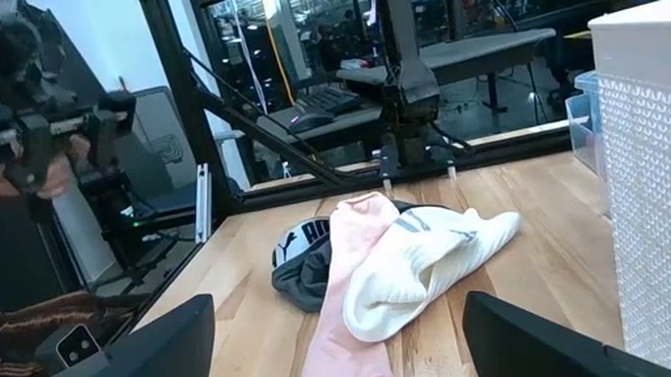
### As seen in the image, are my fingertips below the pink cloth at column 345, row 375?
no

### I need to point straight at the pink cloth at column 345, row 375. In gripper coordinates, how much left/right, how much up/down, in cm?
2.2 cm right / 16.2 cm down

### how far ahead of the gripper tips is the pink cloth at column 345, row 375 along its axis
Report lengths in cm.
17.8 cm

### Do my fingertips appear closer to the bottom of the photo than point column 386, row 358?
no

